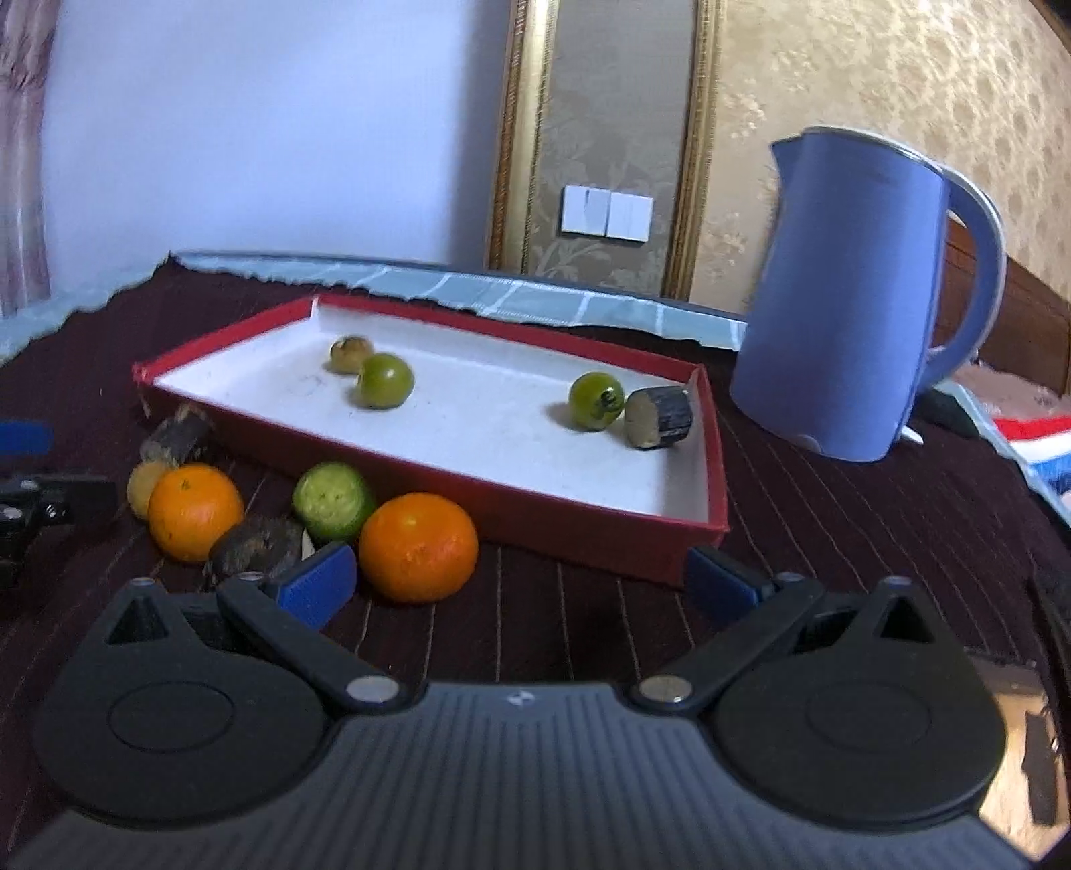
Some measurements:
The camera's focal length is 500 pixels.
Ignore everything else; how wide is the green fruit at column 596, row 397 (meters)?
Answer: Around 0.033 m.
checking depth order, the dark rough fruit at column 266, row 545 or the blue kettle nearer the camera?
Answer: The dark rough fruit.
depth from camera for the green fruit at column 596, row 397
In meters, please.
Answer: Around 0.282 m.
